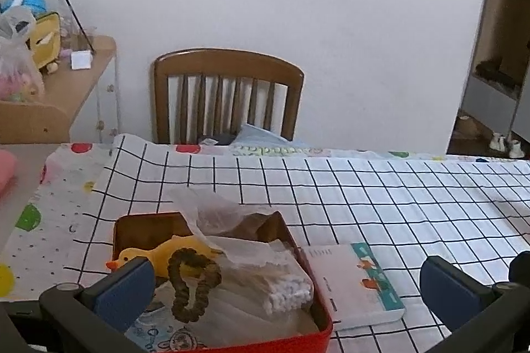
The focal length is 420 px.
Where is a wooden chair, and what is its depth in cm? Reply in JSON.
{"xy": [226, 94], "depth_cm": 128.7}
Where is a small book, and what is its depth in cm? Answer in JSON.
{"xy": [359, 285], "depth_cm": 42.1}
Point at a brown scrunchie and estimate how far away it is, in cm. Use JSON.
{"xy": [193, 283], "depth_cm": 35.1}
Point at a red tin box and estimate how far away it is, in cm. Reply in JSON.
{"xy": [293, 352], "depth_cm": 31.1}
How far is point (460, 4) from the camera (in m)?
1.362
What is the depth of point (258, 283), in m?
0.350
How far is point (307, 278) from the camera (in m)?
0.353
